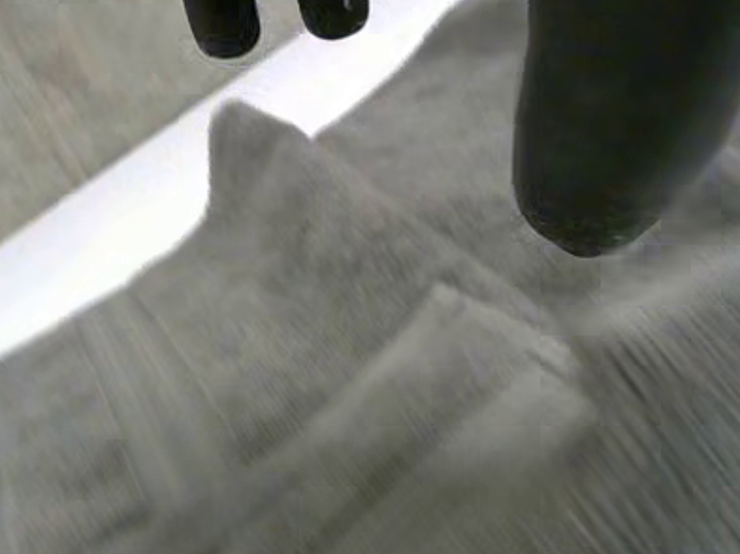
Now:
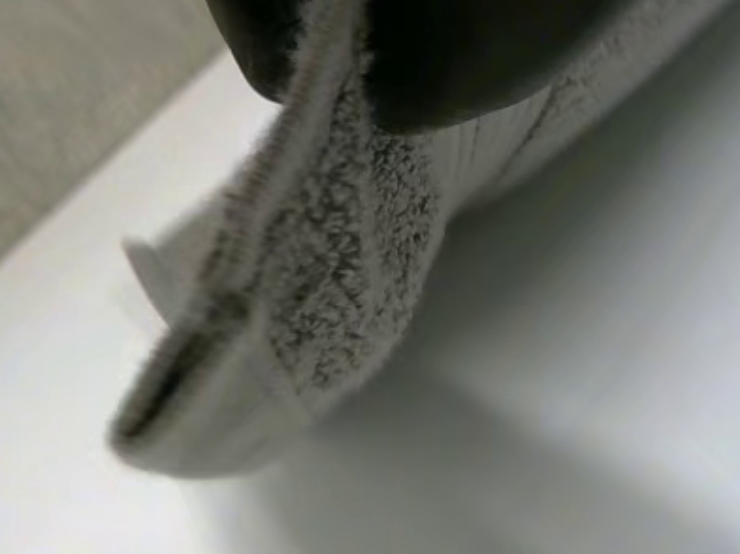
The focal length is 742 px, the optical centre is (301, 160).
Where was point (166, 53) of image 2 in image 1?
[3, 191]
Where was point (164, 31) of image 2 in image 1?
[5, 167]
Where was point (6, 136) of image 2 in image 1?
out of view
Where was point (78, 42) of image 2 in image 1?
out of view
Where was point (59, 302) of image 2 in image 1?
out of view
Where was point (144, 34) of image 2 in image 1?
out of view
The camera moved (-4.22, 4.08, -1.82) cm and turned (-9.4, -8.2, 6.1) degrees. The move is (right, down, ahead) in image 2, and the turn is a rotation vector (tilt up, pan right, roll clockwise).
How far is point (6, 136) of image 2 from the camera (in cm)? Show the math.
Same point in image 1: out of view, so can't triangulate
Depth ≈ 63.8 cm
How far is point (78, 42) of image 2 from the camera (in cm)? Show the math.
Same point in image 1: out of view, so can't triangulate
Depth ≈ 65.6 cm
